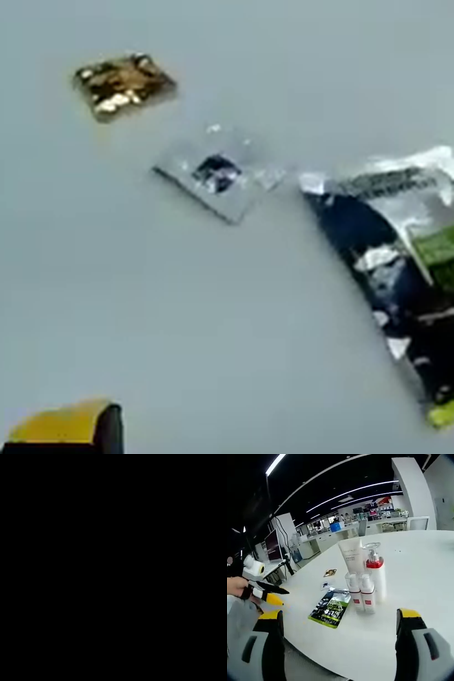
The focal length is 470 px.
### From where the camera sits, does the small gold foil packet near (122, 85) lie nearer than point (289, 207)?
no

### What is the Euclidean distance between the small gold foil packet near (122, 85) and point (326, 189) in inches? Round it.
~6 inches

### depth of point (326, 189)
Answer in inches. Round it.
~11 inches

